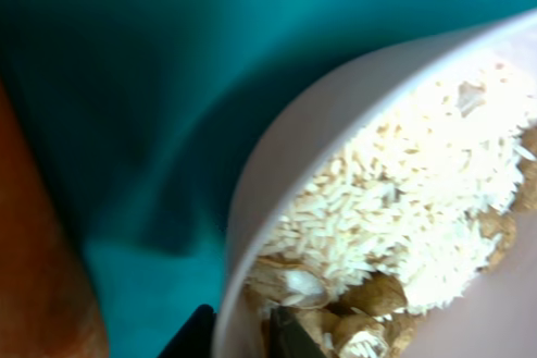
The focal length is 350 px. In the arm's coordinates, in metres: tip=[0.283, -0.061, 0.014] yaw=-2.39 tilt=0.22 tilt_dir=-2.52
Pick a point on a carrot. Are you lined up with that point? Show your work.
Carrot: at (17, 287)
Spot straight below the gripper: (228, 276)
Gap right in the image ~ -0.048 m
Gap up in the image ~ 0.023 m, after correcting for the viewing angle (in raw pixels, the point is below the landing spot)
Image right, in the arm's axes = (cos(yaw), sin(yaw)) = (cos(-2.39), sin(-2.39)) = (-0.731, -0.683)
Image up, in the arm's axes = (-sin(yaw), cos(yaw)) = (0.683, -0.731)
Move = gap right * image right + gap up * image up = -0.048 * (-0.731, -0.683) + 0.023 * (0.683, -0.731) = (0.051, 0.016) m
Goal = tip + move = (0.283, -0.061) + (0.051, 0.016) = (0.334, -0.045) m
Distance to move = sqrt(0.051**2 + 0.016**2) = 0.053 m
Lined up (within 0.02 m)? 0.053 >= 0.02, so no
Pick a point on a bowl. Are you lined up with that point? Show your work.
Bowl: at (506, 342)
Spot straight below the gripper: (228, 276)
Gap right in the image ~ 0.086 m
Gap up in the image ~ -0.020 m
Image right, in the arm's axes = (cos(yaw), sin(yaw)) = (cos(-2.39), sin(-2.39)) = (-0.731, -0.683)
Image up, in the arm's axes = (-sin(yaw), cos(yaw)) = (0.683, -0.731)
Move = gap right * image right + gap up * image up = 0.086 * (-0.731, -0.683) + (-0.020) * (0.683, -0.731) = (-0.077, -0.044) m
Goal = tip + move = (0.283, -0.061) + (-0.077, -0.044) = (0.206, -0.105) m
Distance to move = sqrt((-0.077)**2 + (-0.044)**2) = 0.089 m
Lined up (within 0.02 m)? 0.089 >= 0.02, so no
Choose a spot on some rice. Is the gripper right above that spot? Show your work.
Rice: at (382, 212)
Spot straight below the gripper: (228, 276)
Gap right in the image ~ 0.043 m
Gap up in the image ~ 0.024 m
Image right, in the arm's axes = (cos(yaw), sin(yaw)) = (cos(-2.39), sin(-2.39)) = (-0.731, -0.683)
Image up, in the arm's axes = (-sin(yaw), cos(yaw)) = (0.683, -0.731)
Move = gap right * image right + gap up * image up = 0.043 * (-0.731, -0.683) + 0.024 * (0.683, -0.731) = (-0.015, -0.047) m
Goal = tip + move = (0.283, -0.061) + (-0.015, -0.047) = (0.268, -0.108) m
Distance to move = sqrt((-0.015)**2 + (-0.047)**2) = 0.049 m
Lined up (within 0.02 m)? 0.049 >= 0.02, so no
